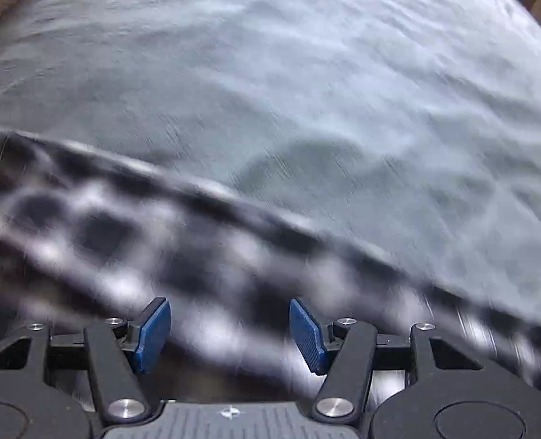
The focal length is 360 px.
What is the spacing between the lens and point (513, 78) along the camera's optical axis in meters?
0.452

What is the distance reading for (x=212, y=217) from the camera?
0.880ft

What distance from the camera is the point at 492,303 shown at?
263mm

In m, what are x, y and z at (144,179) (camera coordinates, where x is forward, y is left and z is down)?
(0.278, 0.103, -0.033)

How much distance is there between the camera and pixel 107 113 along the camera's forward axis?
31.1 centimetres

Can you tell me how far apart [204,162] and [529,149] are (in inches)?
15.79

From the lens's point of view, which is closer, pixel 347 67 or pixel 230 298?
pixel 230 298

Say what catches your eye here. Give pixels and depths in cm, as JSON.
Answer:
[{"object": "plaid garment", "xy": [100, 235], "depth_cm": 24.7}, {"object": "grey bed cover", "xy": [329, 83], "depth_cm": 35.8}]

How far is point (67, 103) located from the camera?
12.43 inches

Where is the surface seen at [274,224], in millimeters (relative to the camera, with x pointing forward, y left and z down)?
(275, -3, 3)

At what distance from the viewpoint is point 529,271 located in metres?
0.277

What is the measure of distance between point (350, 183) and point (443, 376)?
0.248 meters

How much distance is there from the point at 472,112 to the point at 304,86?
0.718 ft

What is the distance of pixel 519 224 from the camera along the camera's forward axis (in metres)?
0.306

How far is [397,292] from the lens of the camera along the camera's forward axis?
0.854ft

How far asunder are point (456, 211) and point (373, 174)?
0.091 metres

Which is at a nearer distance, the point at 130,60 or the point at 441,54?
the point at 130,60

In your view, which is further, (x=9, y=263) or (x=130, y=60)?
(x=130, y=60)
